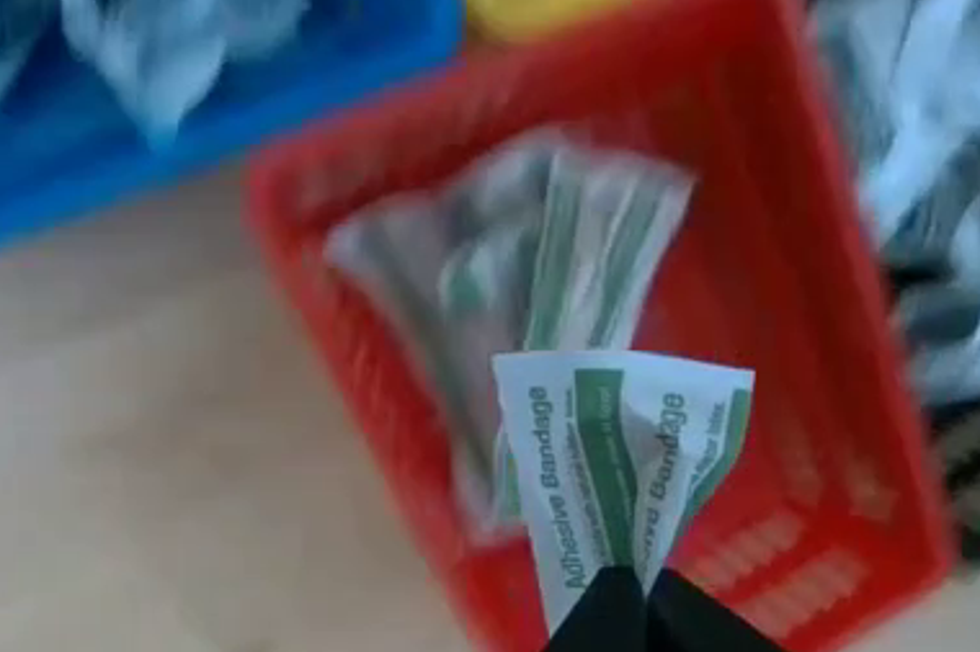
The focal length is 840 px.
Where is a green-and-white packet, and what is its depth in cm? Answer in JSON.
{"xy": [627, 421], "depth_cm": 10.4}
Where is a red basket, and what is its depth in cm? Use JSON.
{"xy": [684, 83], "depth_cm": 19.4}
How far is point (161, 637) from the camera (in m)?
0.203
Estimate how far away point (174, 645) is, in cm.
20.5
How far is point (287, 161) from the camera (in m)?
0.138
